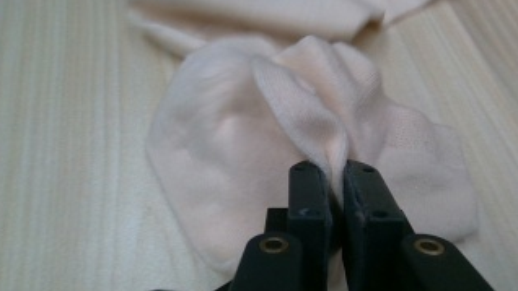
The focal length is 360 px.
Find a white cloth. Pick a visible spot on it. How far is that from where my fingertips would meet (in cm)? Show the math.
Where the fingertips would meet: pixel (324, 183), depth ≈ 11.2 cm
White cloth: pixel (194, 4), depth ≈ 16.5 cm
Forward = object depth - fingertip depth = 16.5 - 11.2 = 5.3 cm
Right of the fingertips ≈ -5.6 cm
Down from the fingertips ≈ -8.1 cm
Distance = √(forward² + right² + down²) = √(5.3² + (-5.6)² + (-8.1)²) = 11.2 cm
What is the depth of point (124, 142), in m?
0.138
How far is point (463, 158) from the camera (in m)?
0.126
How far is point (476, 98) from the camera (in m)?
0.151
